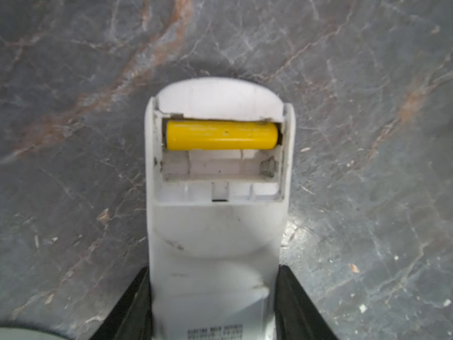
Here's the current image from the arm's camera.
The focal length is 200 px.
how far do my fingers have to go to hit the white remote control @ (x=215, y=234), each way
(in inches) right by 0.1 / up by 1.2 / back by 0.1
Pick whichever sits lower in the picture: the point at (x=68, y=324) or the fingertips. the point at (x=68, y=324)
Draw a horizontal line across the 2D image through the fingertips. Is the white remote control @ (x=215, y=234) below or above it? above
